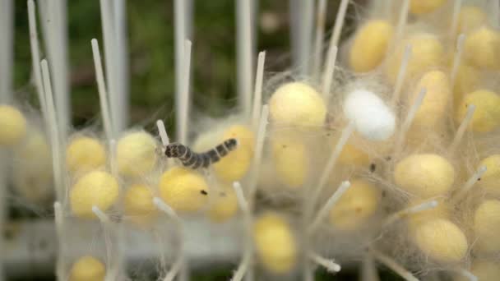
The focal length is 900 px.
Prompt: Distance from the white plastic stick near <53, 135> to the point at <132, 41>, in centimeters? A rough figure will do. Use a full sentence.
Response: The straight-line distance between the point at <132, 41> and the white plastic stick near <53, 135> is 19 cm.

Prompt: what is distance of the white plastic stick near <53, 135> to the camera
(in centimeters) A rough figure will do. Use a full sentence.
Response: Looking through the camera, the white plastic stick near <53, 135> is about 44 cm away.

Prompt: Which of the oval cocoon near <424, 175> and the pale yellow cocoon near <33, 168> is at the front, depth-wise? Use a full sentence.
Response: Measured from the camera, the closer of the oval cocoon near <424, 175> and the pale yellow cocoon near <33, 168> is the oval cocoon.

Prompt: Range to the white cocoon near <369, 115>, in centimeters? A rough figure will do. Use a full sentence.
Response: The z-distance from the camera to the white cocoon near <369, 115> is 43 cm.

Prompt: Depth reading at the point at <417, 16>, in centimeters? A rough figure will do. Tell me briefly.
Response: The point at <417, 16> is at a depth of 49 cm.

